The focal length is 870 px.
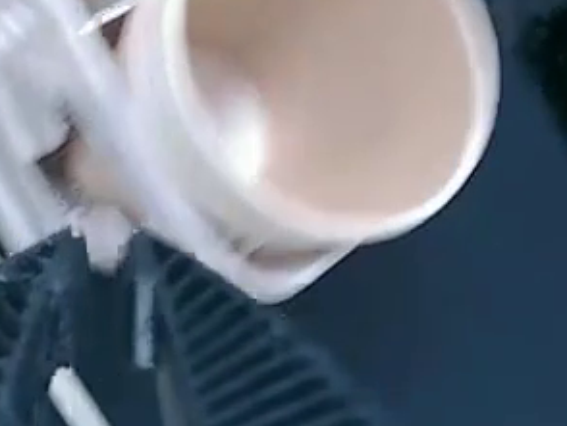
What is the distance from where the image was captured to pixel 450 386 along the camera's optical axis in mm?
414

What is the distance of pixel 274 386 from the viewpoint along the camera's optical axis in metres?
0.102

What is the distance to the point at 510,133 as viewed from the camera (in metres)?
0.438

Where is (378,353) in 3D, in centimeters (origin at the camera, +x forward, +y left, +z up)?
(39.6, -4.0, -6.0)

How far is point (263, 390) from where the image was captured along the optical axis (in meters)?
0.101

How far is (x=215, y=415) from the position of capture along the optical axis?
9.7cm

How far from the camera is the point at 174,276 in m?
0.123

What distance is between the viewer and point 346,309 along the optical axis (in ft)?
1.276

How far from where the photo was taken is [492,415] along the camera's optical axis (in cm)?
42.5

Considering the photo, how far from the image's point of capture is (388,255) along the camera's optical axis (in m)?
0.401
